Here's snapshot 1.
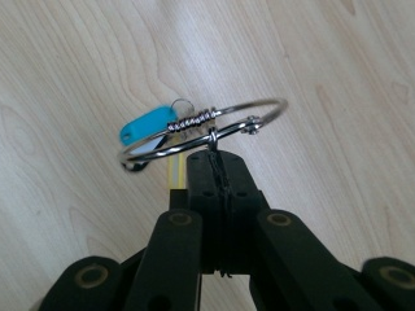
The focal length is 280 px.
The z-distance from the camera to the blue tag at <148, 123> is 22.0 centimeters.
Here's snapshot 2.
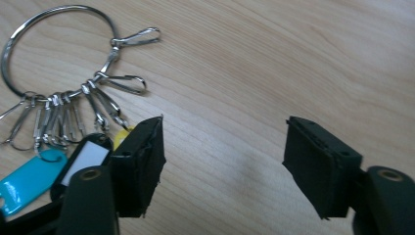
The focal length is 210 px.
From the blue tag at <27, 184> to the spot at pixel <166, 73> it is 10.9 centimeters.
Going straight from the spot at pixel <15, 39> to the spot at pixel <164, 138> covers 14.1 centimeters.
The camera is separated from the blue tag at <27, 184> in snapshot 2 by 12.3 centimeters.
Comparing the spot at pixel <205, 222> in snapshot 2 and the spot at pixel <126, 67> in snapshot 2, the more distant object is the spot at pixel <126, 67> in snapshot 2.
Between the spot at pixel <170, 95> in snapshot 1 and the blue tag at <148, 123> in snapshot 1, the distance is 2.8 centimeters.
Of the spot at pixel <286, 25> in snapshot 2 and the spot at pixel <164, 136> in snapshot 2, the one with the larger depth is the spot at pixel <286, 25> in snapshot 2.
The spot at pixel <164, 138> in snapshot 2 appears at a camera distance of 14.2 centimeters.
